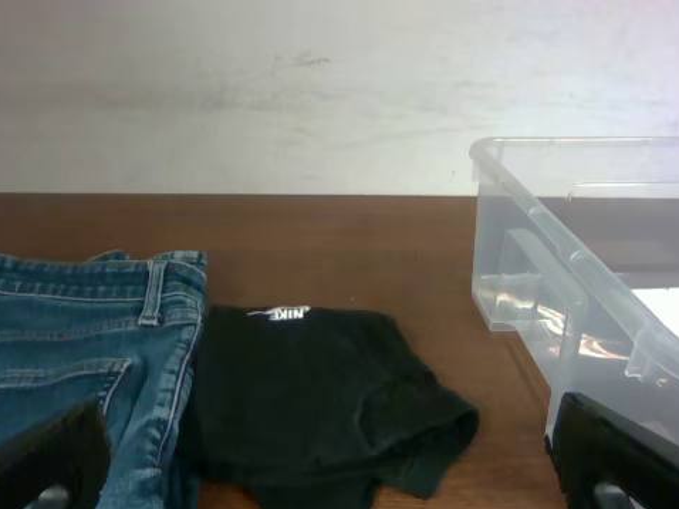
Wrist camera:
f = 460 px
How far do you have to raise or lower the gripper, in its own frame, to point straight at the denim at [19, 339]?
Down by 11.7 cm

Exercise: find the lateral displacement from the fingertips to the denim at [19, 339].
Left by 21.7 cm

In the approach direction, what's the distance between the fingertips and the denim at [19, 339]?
18.5 cm

